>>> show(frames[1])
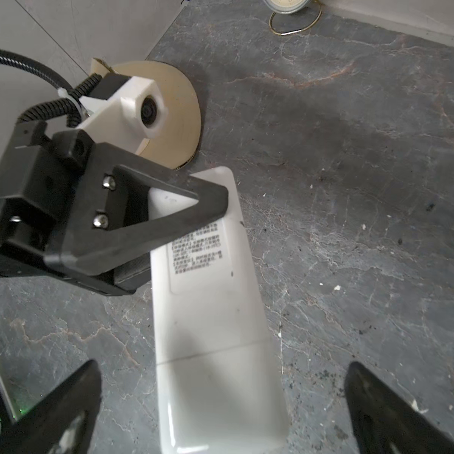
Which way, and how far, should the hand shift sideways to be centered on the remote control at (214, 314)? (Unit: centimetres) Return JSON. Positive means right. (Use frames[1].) {"right_cm": -0.3}
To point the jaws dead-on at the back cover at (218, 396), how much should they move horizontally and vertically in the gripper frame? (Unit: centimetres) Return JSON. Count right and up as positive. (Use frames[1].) {"right_cm": -0.1, "up_cm": -1.7}
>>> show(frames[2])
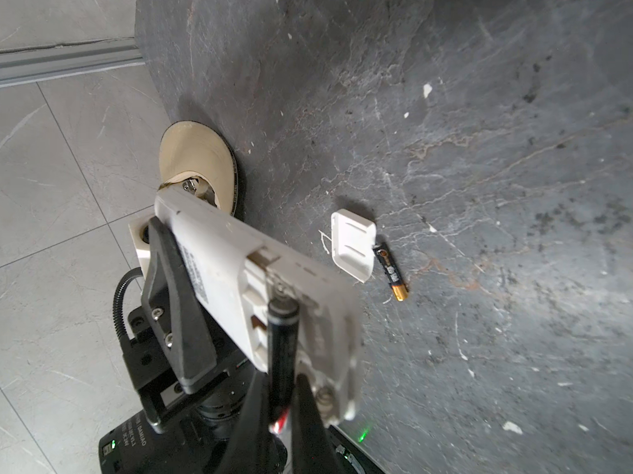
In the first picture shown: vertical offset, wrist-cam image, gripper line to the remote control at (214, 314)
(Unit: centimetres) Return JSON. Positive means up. {"up_cm": 0.2}
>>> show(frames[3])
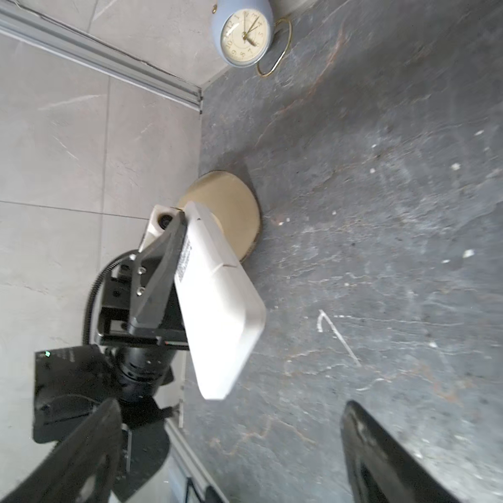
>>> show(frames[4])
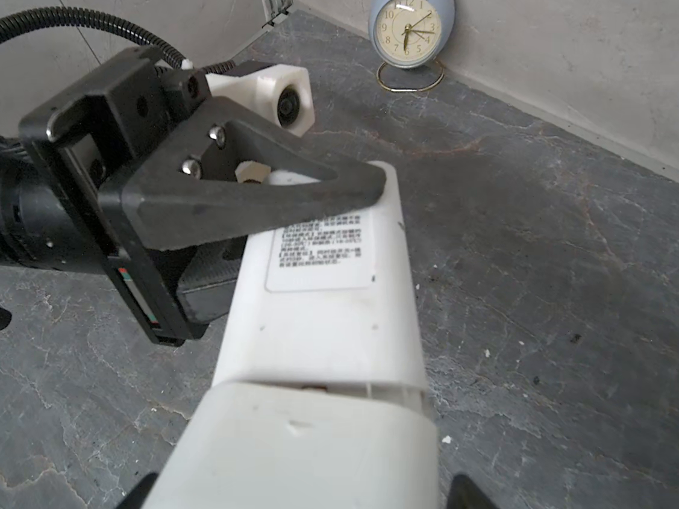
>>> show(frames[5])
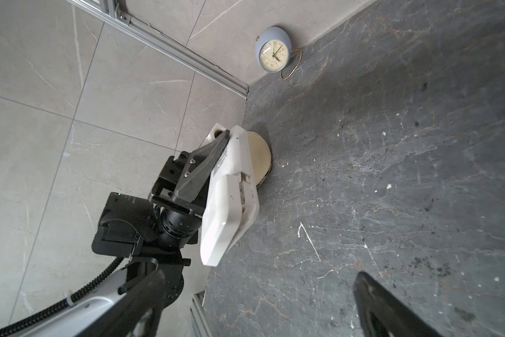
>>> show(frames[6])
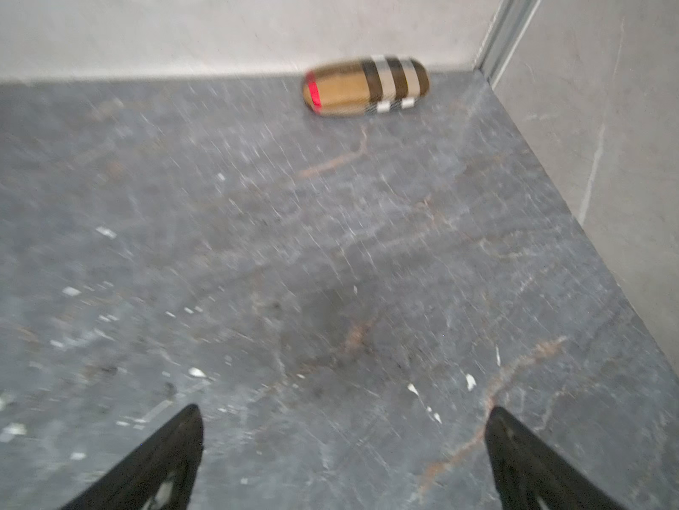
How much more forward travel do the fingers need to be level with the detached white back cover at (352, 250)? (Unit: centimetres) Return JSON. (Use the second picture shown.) {"value_cm": 14.8}
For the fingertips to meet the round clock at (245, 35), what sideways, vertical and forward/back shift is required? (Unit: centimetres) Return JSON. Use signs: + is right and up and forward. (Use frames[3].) {"right_cm": 2.4, "up_cm": 16.5, "forward_cm": 41.7}
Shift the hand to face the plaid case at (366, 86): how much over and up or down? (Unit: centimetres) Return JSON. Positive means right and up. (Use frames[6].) {"right_cm": 2.8, "up_cm": 10.4}
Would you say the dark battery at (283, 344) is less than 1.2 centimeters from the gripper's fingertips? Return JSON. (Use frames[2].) {"value": false}
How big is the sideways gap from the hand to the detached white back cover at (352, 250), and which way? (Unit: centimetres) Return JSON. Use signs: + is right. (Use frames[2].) {"right_cm": 6.4}
